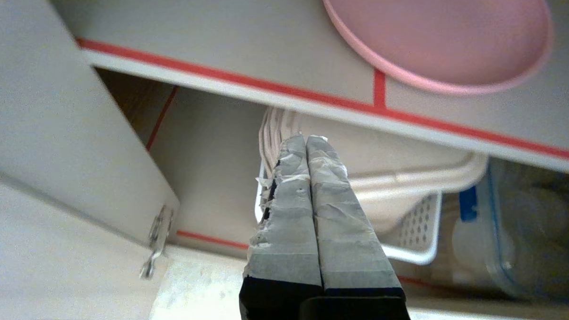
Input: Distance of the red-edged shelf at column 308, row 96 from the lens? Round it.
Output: Approximately 23 cm.
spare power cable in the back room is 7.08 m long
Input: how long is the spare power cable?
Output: 7.08 m
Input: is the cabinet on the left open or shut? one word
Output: Open
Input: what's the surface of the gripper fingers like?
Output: silvery, wrinkled tape-like wrap
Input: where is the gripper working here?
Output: It's reaching into a white cabinet with storage containers inside.
